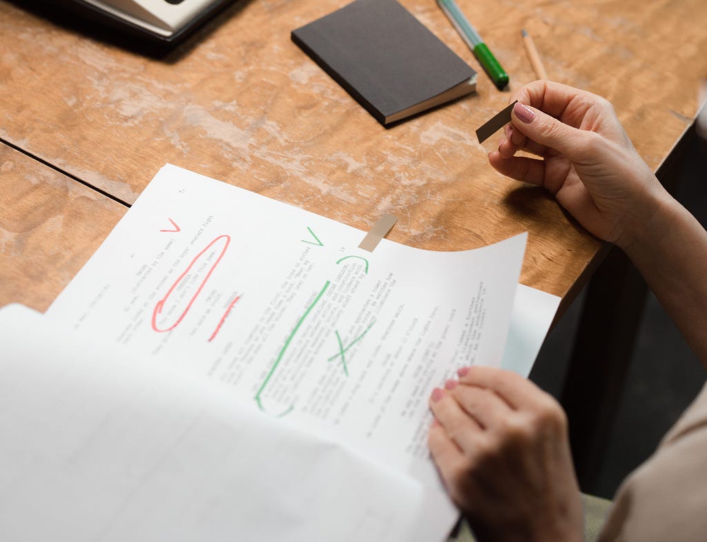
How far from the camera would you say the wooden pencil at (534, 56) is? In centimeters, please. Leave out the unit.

101

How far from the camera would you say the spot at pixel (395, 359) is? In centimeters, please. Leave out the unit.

78

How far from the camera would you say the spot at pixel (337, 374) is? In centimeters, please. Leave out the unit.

77

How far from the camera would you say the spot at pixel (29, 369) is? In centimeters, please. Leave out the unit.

74

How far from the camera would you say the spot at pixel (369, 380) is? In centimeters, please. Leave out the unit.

77

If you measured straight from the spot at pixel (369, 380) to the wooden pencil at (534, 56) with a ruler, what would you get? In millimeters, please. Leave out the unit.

429

